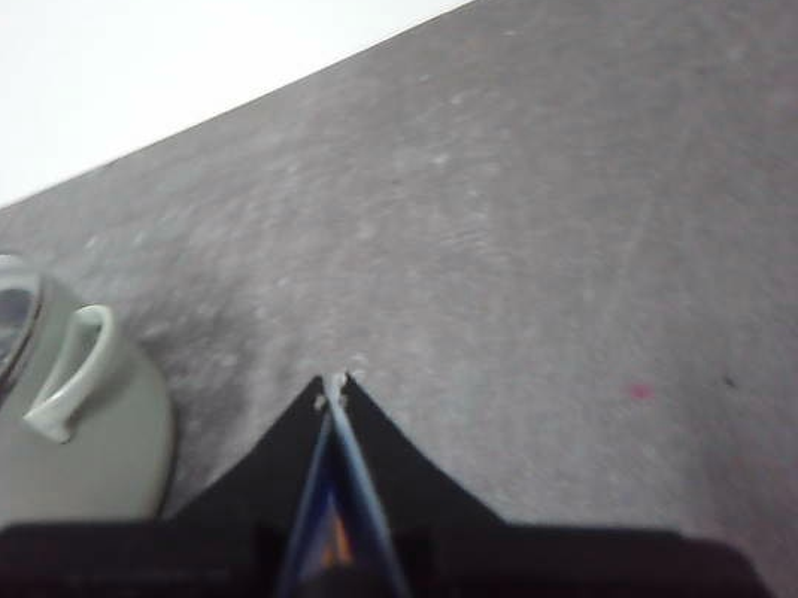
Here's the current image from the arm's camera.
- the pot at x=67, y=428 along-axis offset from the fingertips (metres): 0.16
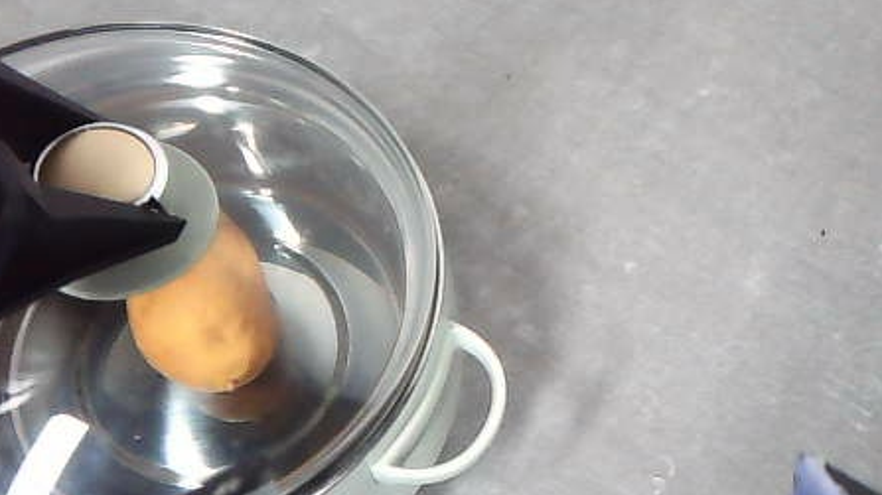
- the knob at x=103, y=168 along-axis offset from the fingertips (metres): 0.20
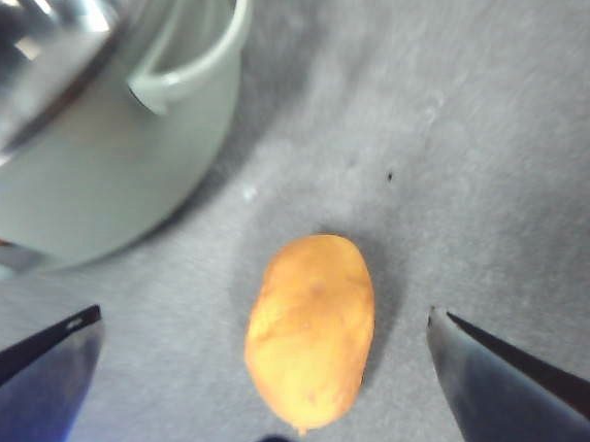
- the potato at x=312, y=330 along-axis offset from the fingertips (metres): 0.06
